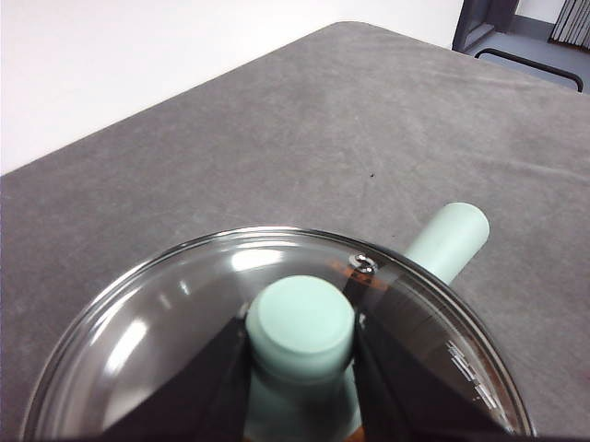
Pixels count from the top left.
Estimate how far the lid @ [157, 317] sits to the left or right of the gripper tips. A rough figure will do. left by 6 centimetres
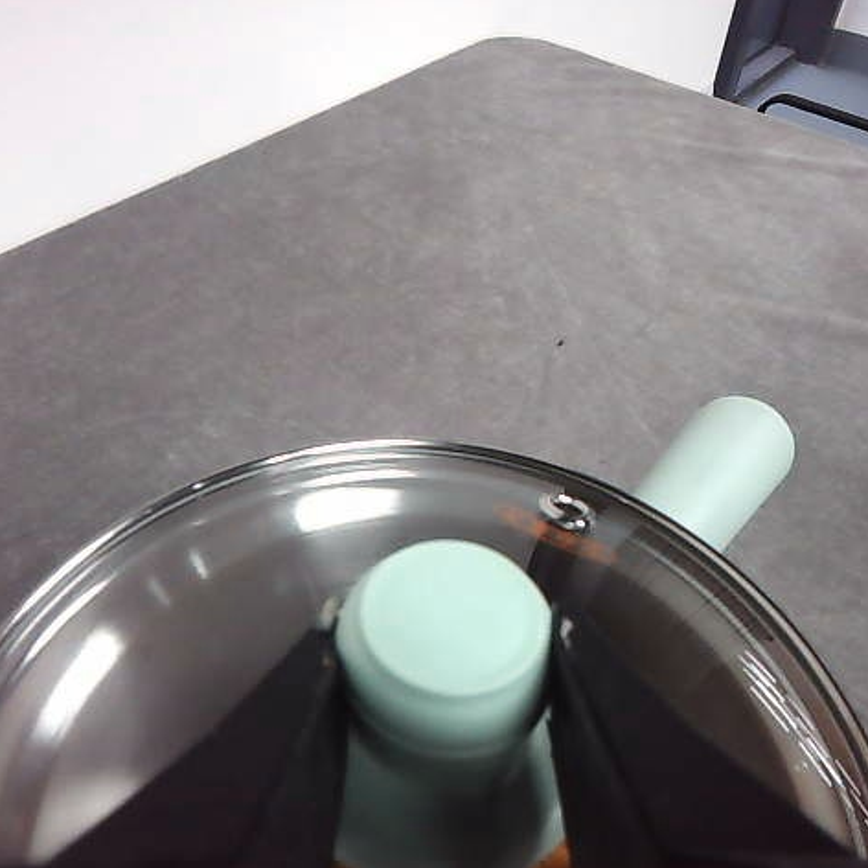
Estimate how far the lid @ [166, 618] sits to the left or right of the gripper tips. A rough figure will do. left by 6 centimetres
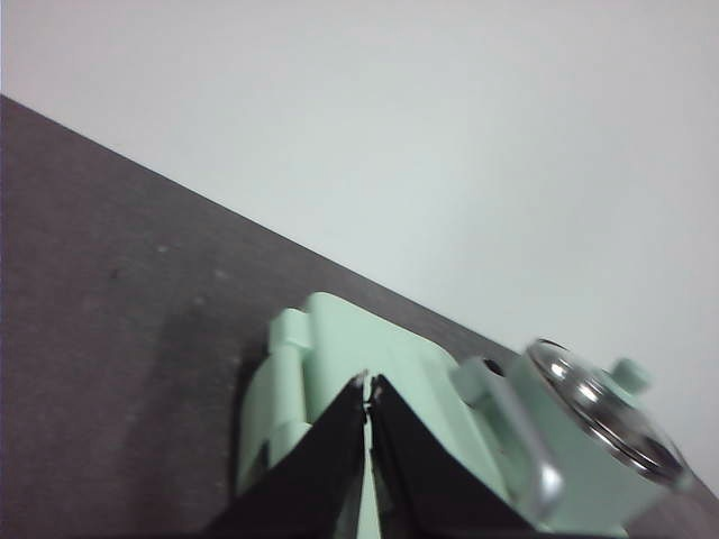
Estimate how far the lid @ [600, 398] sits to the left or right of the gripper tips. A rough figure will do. right by 19 centimetres
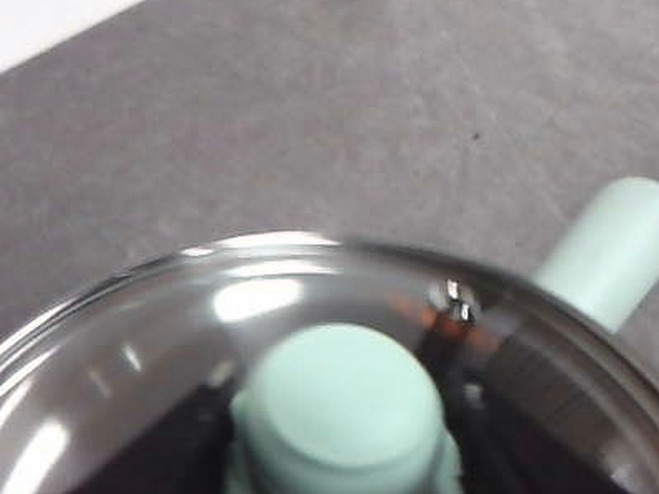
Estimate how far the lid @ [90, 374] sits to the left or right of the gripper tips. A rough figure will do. left by 6 centimetres
